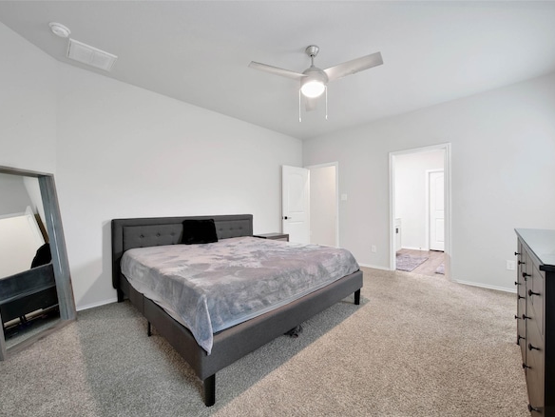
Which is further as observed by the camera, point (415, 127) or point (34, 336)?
point (415, 127)

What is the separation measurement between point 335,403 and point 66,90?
3.86 metres

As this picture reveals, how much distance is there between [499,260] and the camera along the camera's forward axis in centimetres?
334

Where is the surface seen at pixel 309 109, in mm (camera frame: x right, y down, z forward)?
(373, -1185, 2812)

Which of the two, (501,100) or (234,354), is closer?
(234,354)

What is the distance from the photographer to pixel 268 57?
8.09 feet

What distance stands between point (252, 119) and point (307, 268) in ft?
10.4

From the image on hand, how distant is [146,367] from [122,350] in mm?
361

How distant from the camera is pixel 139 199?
3073 millimetres

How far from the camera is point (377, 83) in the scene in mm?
3058

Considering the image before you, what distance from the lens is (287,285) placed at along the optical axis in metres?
1.94

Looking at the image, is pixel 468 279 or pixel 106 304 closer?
pixel 106 304

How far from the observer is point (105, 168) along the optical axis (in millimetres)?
2790

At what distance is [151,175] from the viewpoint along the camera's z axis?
319 centimetres

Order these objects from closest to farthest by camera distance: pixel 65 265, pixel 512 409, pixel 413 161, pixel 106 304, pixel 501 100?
pixel 512 409
pixel 65 265
pixel 106 304
pixel 501 100
pixel 413 161

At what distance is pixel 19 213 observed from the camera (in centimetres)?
209

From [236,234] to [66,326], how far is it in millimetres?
2430

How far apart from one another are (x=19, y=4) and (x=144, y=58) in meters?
0.93

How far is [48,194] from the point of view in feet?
7.62

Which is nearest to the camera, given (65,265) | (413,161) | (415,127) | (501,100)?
(65,265)

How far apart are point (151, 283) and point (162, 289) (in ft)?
0.90

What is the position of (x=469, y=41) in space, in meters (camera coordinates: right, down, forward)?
(1.84, -1.61, 2.31)

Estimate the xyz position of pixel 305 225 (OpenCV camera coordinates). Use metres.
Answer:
(0.64, 0.39, 5.49)
